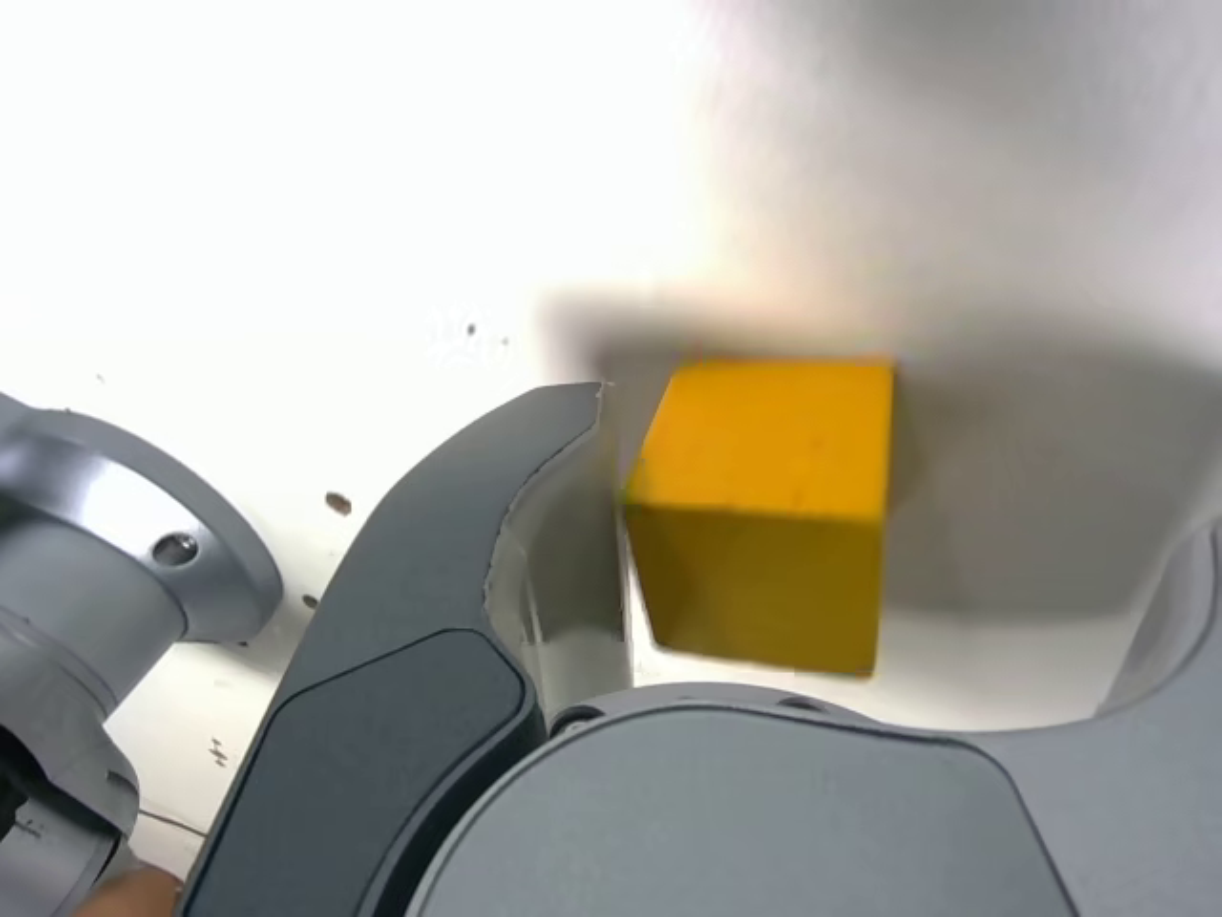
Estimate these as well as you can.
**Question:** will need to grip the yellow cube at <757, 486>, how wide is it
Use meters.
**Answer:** It's about 0.038 m across.

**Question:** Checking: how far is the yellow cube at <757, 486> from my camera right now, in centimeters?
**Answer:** The depth is 11.3 cm.

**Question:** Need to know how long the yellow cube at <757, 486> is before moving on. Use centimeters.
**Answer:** It measures roughly 5.3 cm.

